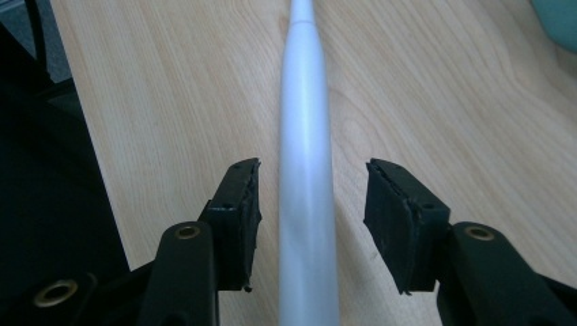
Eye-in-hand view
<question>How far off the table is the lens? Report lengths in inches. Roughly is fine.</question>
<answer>6 in.</answer>
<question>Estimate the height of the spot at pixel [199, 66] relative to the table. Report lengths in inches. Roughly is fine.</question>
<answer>0 in.</answer>
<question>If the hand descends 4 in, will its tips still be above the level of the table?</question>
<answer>No.</answer>
